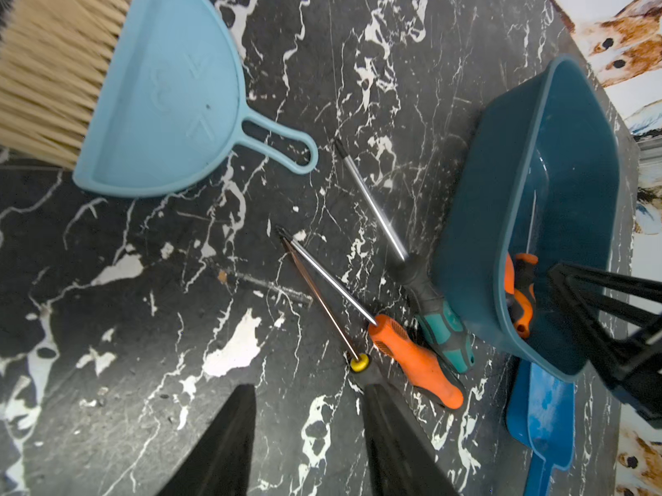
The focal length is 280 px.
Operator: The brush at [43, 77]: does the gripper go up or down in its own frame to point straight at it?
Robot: up
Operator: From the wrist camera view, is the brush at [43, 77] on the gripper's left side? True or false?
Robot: true
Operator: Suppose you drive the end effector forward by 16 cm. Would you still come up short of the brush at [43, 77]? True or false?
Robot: false
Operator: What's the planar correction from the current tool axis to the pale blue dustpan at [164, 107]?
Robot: left 7.8 cm and up 8.2 cm
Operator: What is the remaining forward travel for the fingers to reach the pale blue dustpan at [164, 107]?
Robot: 9.9 cm
